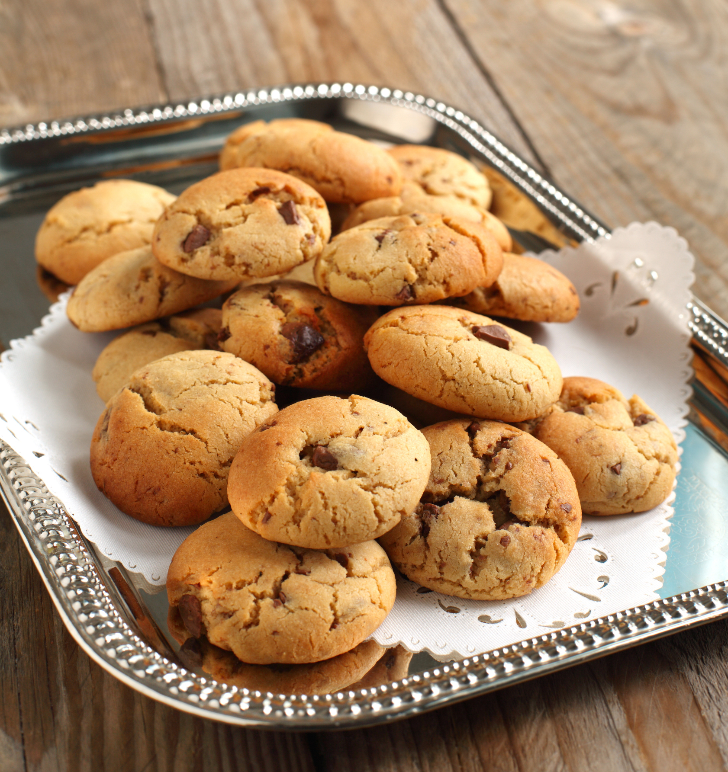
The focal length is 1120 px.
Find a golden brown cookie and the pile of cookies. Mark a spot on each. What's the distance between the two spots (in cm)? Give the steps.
Golden brown cookie: pixel (278, 594), depth: about 28.5 cm
Pile of cookies: pixel (338, 397), depth: about 31.6 cm
Gap in the image plane: about 5.2 cm
Depth gap = 31.6 - 28.5 = 3.1 cm
Straight-line distance = sqrt(gap in the image plane^2 + depth gap^2) = sqrt(5.2^2 + 3.1^2) = 6.1 cm
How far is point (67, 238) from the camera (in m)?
0.404
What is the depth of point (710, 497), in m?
0.338
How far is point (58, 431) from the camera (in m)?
0.344
